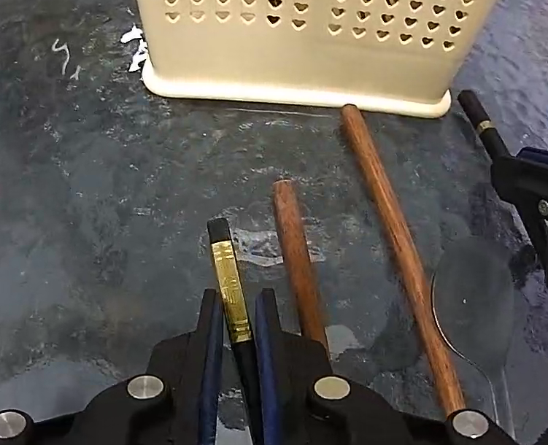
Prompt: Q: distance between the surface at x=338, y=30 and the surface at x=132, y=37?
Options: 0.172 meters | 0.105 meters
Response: 0.105 meters

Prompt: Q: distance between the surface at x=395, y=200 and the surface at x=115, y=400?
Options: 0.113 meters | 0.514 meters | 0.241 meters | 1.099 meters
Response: 0.113 meters

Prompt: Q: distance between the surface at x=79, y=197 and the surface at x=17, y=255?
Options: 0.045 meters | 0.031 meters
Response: 0.031 meters

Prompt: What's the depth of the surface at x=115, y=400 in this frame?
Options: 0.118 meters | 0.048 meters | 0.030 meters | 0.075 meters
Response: 0.075 meters

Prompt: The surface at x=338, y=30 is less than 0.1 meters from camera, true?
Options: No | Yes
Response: No

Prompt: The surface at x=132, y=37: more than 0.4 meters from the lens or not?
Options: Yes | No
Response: No

